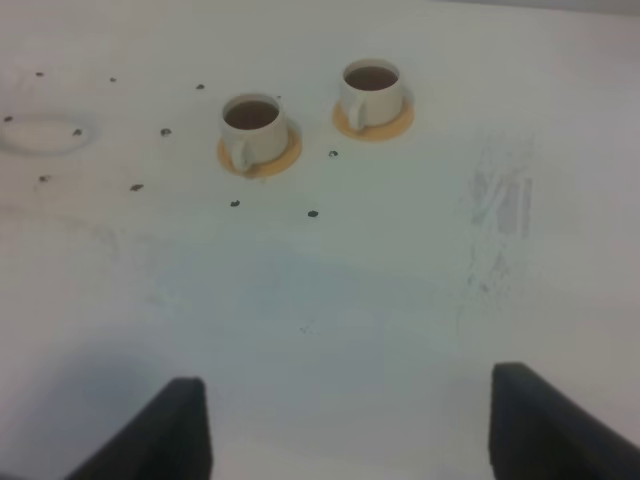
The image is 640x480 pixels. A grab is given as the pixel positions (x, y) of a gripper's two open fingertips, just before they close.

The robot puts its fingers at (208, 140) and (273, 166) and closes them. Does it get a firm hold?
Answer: Yes

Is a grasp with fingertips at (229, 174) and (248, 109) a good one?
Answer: Yes

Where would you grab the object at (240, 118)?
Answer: [[212, 145], [299, 130]]

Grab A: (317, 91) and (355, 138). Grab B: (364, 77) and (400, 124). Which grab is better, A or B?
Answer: B

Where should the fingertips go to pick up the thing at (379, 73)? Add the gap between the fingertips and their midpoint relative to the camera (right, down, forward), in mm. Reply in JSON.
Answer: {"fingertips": [[331, 123], [408, 86]], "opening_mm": 86, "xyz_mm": [48, -126, 546]}

